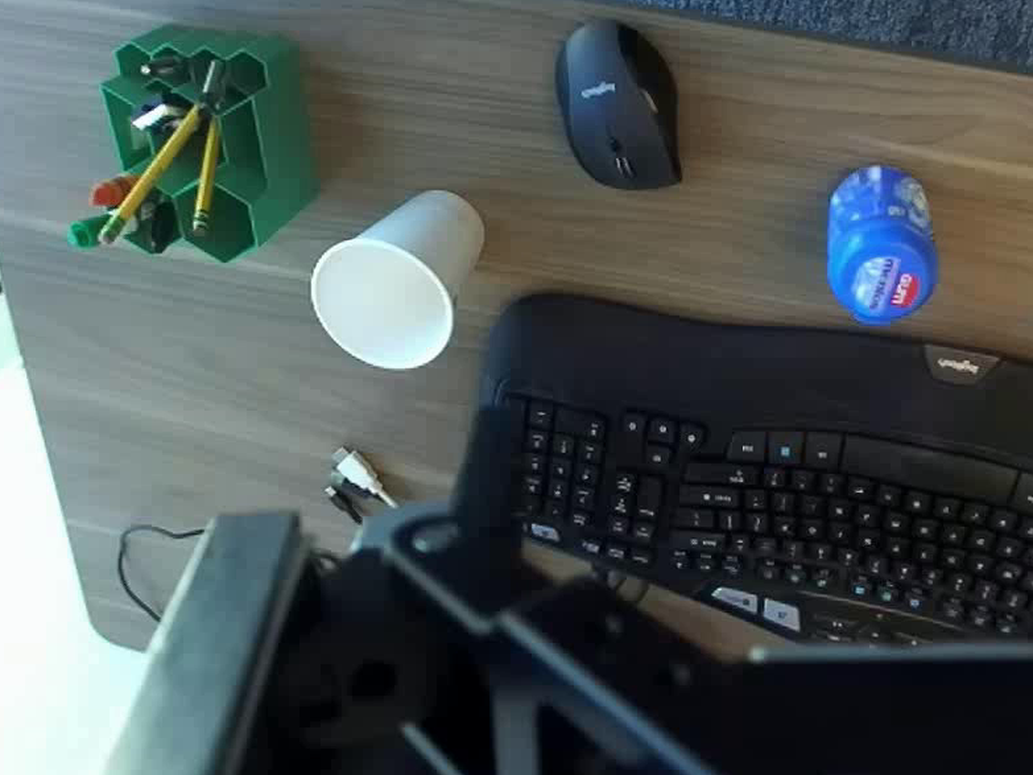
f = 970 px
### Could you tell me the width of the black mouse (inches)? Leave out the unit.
2.7

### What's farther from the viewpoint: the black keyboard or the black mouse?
black keyboard

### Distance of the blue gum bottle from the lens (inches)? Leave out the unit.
19.5

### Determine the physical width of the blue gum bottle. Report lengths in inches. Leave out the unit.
2.2

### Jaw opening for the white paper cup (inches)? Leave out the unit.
4.4

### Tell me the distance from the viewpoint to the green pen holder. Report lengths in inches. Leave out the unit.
24.0

